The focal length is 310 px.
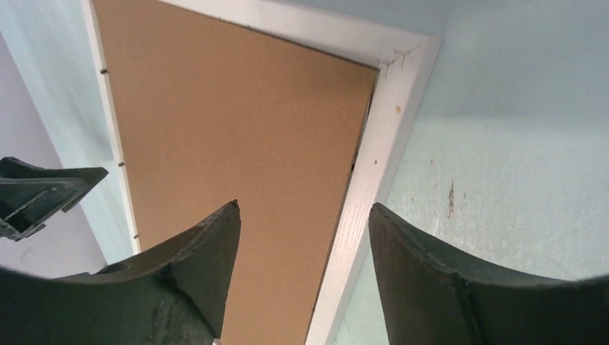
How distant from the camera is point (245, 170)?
0.25 metres

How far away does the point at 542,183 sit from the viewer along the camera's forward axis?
5.88 inches

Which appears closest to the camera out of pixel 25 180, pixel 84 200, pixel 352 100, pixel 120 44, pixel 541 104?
pixel 541 104

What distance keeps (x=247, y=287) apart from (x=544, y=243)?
26.6 cm

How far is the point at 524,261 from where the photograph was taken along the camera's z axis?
0.17m

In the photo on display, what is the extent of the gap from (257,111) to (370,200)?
0.10 meters

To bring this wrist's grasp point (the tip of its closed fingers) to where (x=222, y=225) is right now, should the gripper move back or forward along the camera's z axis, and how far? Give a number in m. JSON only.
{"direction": "back", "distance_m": 0.035}

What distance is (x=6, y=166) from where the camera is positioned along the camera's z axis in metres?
0.41

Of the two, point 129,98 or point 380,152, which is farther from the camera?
point 129,98

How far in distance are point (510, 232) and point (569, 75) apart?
0.08m

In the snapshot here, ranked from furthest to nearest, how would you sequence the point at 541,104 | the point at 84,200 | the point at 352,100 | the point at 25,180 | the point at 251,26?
the point at 84,200 → the point at 25,180 → the point at 251,26 → the point at 352,100 → the point at 541,104

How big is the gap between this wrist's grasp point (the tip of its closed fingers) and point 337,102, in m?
0.07

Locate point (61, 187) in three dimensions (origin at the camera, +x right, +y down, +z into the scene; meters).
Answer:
(-0.281, 0.017, 0.350)

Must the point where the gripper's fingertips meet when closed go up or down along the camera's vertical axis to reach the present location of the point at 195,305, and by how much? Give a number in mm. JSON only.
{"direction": "down", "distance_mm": 20}

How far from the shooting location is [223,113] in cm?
24.2

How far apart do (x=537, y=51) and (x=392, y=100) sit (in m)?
0.07

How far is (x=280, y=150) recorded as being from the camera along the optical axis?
22.5cm

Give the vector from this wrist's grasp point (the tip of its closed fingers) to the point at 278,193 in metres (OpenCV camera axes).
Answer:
(-0.021, -0.001, 0.092)

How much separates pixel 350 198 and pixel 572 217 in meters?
0.12

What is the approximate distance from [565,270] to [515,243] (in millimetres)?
25

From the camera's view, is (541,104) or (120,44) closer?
(541,104)

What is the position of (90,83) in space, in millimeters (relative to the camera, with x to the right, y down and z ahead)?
(-297, -123, 421)

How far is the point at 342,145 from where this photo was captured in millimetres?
199

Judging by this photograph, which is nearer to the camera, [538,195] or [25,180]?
[538,195]

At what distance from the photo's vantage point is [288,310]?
0.30 m

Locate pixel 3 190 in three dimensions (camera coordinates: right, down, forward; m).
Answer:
(-0.326, 0.019, 0.329)

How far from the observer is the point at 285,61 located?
0.20 meters
